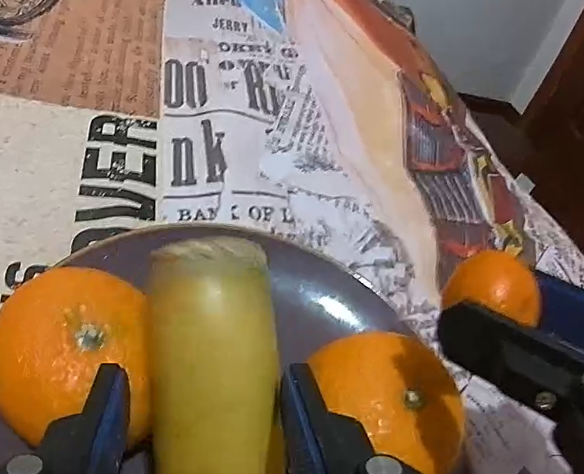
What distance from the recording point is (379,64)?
15.41 inches

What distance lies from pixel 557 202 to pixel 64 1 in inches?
78.48

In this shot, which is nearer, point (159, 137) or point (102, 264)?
point (102, 264)

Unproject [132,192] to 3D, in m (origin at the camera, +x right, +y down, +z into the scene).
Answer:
(-0.082, -0.024, 0.237)

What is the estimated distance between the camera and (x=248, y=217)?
0.250 meters

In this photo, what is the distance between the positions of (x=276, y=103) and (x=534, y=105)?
2.028 meters

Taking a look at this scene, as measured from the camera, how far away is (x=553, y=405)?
3.72 inches

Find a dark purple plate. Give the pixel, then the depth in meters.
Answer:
(334, 291), 0.218 meters

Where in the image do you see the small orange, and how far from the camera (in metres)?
[494,287], 0.125 metres

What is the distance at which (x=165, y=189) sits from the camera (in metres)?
0.251

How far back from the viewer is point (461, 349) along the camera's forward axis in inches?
4.80

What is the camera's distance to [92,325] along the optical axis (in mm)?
127

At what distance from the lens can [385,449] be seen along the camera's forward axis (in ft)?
0.440

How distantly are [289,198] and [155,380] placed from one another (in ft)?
0.551

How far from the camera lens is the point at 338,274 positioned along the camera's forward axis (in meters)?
0.224

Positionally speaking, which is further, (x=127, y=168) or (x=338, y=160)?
(x=338, y=160)

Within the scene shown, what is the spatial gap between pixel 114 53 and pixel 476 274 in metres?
0.292

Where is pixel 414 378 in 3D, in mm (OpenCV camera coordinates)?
(41, 45, 149)
